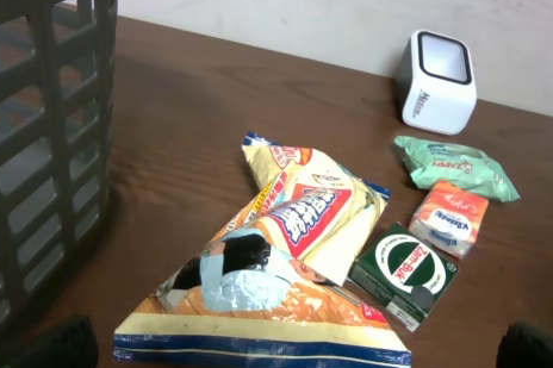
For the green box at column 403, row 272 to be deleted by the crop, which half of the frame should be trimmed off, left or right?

right

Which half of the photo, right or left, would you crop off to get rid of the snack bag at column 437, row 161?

right

